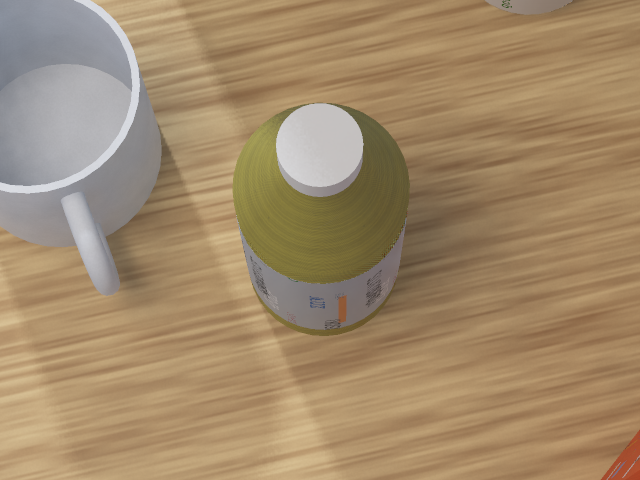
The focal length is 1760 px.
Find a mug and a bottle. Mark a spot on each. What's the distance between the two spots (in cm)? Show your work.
Mug: pixel (71, 128), depth: about 78.8 cm
Bottle: pixel (322, 216), depth: about 62.7 cm
Gap in the image plane: about 12.0 cm
Depth gap = 78.8 - 62.7 = 16.1 cm
Distance = sqrt(gap in the image plane^2 + depth gap^2) = sqrt(12.0^2 + 16.1^2) = 20.1 cm
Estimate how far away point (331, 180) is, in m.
0.601
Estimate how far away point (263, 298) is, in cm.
74.8
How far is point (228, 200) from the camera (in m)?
0.783
